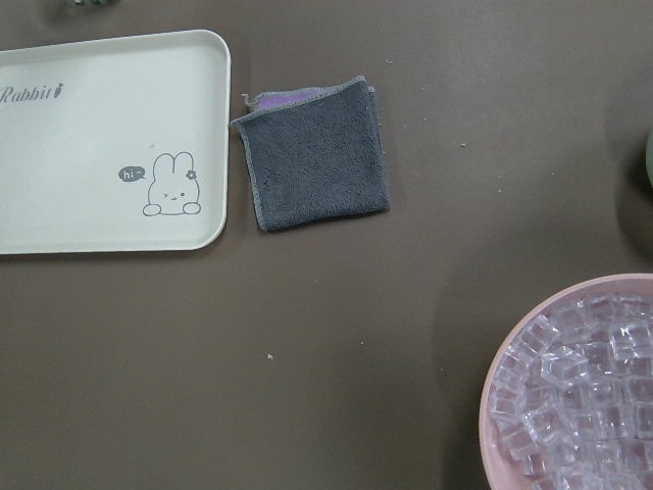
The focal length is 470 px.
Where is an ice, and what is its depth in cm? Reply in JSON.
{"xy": [563, 364], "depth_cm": 33.6}
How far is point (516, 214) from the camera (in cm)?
40.7
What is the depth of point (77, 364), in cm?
45.3
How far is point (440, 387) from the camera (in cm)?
39.7
